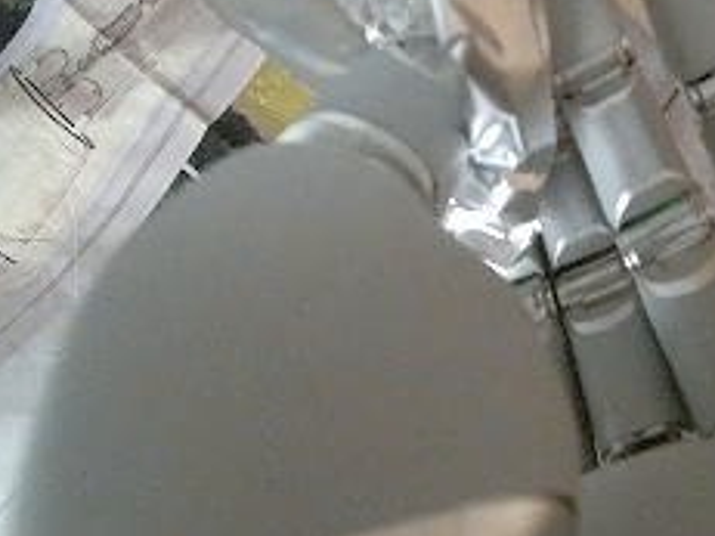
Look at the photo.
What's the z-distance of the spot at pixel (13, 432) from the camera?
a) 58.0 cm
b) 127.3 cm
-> a) 58.0 cm
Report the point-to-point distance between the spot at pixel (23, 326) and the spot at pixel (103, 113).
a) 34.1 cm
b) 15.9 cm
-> b) 15.9 cm
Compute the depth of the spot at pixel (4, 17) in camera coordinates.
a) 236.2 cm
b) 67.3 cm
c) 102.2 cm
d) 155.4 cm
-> b) 67.3 cm
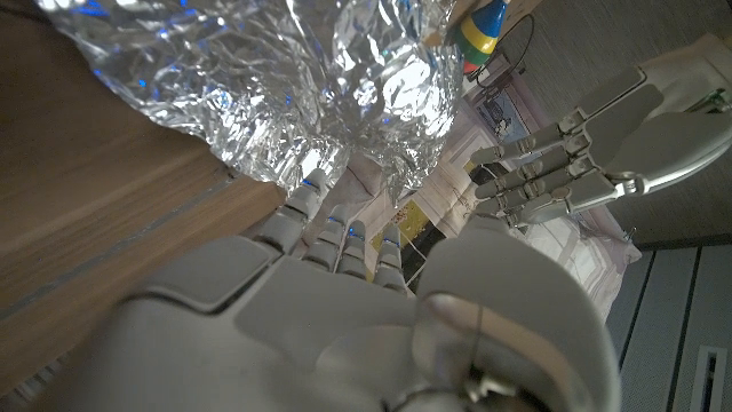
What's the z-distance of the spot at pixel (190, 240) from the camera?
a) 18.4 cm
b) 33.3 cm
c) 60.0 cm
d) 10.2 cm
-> b) 33.3 cm
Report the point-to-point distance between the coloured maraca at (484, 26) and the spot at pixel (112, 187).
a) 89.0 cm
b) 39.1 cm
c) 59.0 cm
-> b) 39.1 cm
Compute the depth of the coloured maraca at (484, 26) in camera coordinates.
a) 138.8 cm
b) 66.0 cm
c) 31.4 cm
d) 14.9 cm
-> c) 31.4 cm
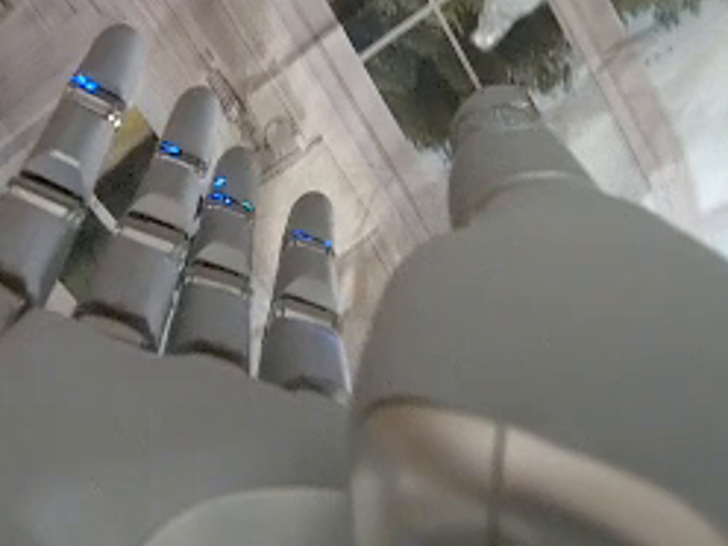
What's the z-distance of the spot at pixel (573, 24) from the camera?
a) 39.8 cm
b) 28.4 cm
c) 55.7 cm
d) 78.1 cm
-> c) 55.7 cm
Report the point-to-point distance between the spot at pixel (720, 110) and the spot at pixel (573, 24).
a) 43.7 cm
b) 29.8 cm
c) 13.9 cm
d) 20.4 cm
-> c) 13.9 cm
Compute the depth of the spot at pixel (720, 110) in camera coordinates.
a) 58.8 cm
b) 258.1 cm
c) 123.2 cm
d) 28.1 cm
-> a) 58.8 cm
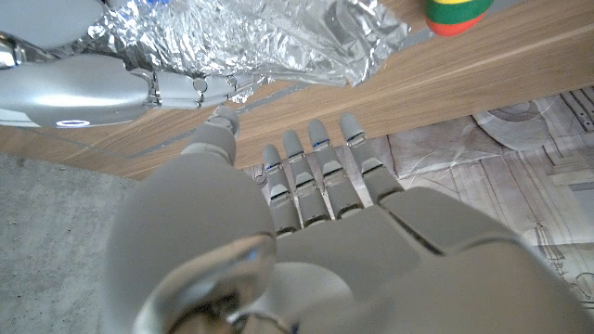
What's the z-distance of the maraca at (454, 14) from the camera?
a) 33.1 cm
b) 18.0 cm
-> b) 18.0 cm
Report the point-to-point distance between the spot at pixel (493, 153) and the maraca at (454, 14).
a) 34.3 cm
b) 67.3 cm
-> a) 34.3 cm
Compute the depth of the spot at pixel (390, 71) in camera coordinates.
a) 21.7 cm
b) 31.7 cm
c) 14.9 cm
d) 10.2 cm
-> b) 31.7 cm
